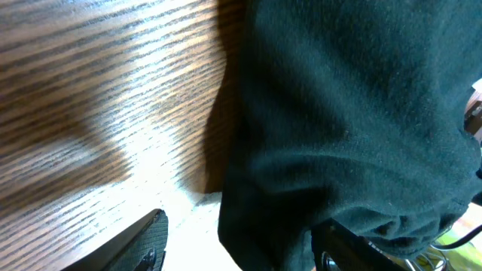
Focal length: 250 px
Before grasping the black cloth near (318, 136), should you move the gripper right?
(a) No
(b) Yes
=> b
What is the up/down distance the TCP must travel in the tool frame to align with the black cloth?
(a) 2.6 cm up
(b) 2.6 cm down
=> a
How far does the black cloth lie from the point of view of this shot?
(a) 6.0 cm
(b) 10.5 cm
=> b
